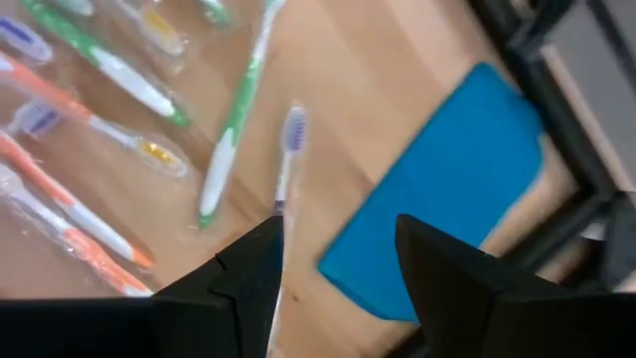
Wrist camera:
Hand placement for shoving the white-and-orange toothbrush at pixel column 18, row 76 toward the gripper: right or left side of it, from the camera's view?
left
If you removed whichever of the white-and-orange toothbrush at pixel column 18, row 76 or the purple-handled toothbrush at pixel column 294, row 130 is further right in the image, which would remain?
the white-and-orange toothbrush
